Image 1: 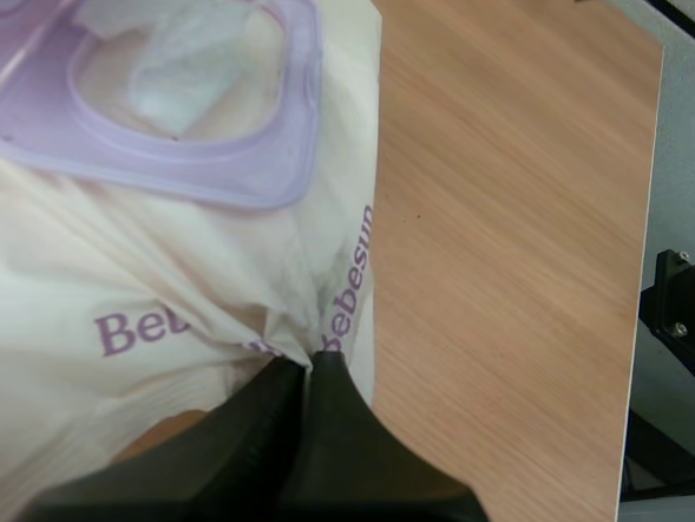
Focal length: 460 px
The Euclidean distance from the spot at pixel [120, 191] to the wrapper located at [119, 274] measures nineteen millimetres.
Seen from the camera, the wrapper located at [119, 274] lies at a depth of one hundred eight millimetres.
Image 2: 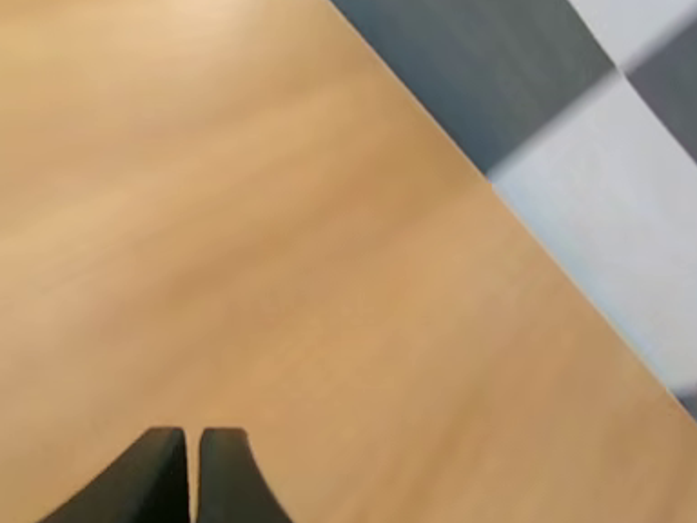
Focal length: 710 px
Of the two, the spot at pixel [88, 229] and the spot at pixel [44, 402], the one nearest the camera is the spot at pixel [44, 402].
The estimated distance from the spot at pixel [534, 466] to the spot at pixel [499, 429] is twenty-two millimetres.
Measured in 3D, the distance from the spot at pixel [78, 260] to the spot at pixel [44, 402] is fifty-five millimetres.
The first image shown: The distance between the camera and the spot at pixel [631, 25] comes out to five hundred forty-eight millimetres.
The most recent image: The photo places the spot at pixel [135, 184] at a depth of two hundred seventy-nine millimetres.
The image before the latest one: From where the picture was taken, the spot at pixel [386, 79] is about two hundred eighty-seven millimetres away.
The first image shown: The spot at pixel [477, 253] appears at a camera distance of two hundred forty-three millimetres.
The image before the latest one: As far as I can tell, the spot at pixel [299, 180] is one hundred twenty-four millimetres from the camera.
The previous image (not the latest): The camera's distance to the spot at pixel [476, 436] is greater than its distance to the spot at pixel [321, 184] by sixty-three millimetres.
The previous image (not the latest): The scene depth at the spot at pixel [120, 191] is one hundred seven millimetres.
